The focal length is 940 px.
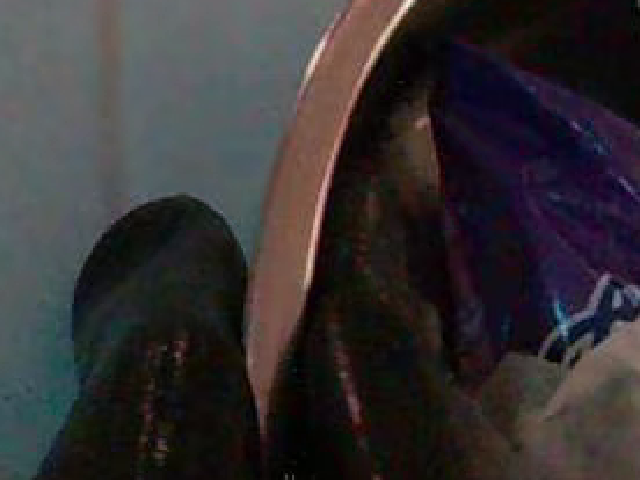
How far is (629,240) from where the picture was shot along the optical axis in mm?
110

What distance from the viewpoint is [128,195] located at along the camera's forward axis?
114 millimetres

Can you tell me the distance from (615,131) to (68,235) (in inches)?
2.56

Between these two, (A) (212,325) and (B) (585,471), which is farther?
(B) (585,471)

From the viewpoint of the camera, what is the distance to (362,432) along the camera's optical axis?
0.066 metres

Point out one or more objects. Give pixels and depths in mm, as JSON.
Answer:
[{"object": "bowl", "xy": [372, 22], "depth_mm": 104}]

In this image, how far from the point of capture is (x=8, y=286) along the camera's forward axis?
0.101 meters

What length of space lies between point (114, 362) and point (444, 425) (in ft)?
0.076

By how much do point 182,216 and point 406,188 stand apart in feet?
0.098

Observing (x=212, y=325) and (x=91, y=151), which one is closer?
(x=212, y=325)

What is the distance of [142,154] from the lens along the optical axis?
0.118 metres

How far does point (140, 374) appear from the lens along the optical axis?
0.210ft

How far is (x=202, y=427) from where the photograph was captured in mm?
62

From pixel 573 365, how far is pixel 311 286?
0.118 feet

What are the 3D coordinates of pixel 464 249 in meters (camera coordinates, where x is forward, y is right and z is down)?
(0.110, 0.016, 0.001)

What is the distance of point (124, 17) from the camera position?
0.124m

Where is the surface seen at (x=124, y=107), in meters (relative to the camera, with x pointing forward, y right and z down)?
(0.119, -0.025, -0.017)
